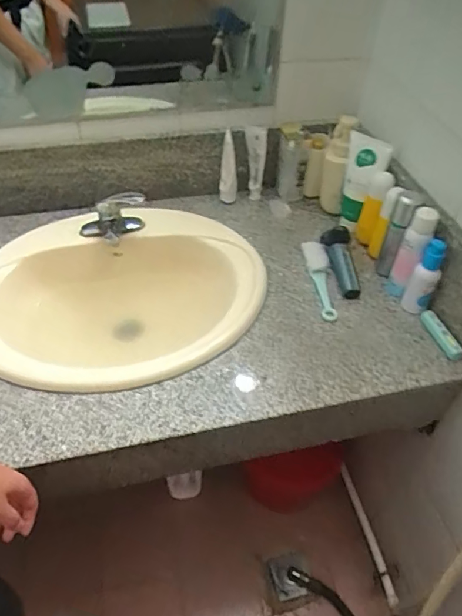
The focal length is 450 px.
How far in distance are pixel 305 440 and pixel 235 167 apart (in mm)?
606

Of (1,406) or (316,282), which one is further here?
(316,282)

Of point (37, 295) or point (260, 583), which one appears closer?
point (37, 295)

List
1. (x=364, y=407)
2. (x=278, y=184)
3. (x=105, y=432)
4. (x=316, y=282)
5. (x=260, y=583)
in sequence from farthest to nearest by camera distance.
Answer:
1. (x=260, y=583)
2. (x=278, y=184)
3. (x=316, y=282)
4. (x=364, y=407)
5. (x=105, y=432)

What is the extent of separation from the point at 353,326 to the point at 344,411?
0.478ft

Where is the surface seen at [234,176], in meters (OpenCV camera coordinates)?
(0.007, -0.295, 1.016)

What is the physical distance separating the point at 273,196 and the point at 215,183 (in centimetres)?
13.3

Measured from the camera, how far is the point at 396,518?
1.20 meters

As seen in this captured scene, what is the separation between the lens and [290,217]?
0.97 meters

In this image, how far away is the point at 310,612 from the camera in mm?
1151

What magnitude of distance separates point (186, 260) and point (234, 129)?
29.2 cm

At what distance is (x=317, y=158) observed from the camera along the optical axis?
37.01 inches

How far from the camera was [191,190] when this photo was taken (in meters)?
1.03

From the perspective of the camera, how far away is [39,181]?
0.94m

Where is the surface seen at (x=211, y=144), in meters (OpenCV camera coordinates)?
(-0.042, -0.359, 0.996)

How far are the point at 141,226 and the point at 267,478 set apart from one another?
80.8 centimetres

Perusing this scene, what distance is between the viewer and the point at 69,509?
126.0 cm

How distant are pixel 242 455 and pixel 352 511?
66.0 cm

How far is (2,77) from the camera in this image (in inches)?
54.77

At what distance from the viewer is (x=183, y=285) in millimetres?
917

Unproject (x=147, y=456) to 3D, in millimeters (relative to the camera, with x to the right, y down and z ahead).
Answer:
(-123, 218, 666)

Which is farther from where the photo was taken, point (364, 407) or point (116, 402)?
point (364, 407)

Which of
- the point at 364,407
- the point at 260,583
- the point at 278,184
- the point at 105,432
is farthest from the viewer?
the point at 260,583
